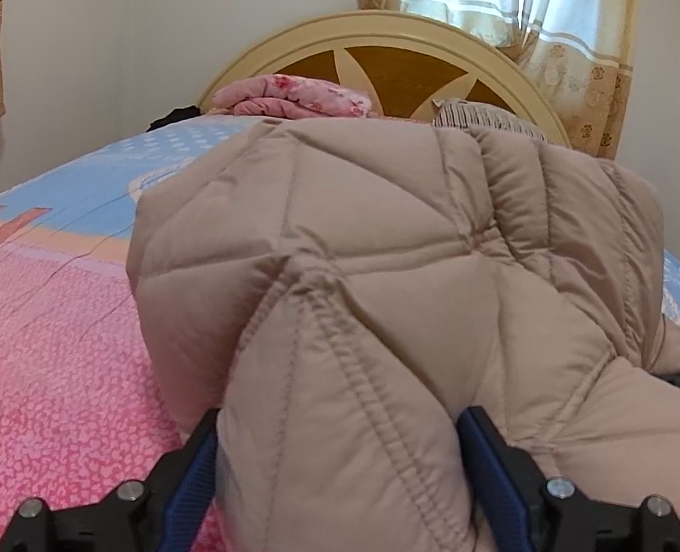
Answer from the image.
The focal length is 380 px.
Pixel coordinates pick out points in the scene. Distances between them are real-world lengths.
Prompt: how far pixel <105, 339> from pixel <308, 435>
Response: 23.2 centimeters

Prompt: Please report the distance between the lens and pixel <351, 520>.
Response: 7.3 centimeters

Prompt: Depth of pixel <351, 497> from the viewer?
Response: 7.5 centimeters

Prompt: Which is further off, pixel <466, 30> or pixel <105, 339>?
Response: pixel <466, 30>

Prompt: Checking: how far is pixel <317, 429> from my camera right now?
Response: 8.3 centimeters

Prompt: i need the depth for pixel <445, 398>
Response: 9.9 centimeters

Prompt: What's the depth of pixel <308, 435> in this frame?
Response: 8.2 centimeters

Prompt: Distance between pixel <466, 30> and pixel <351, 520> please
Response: 199.5 centimeters

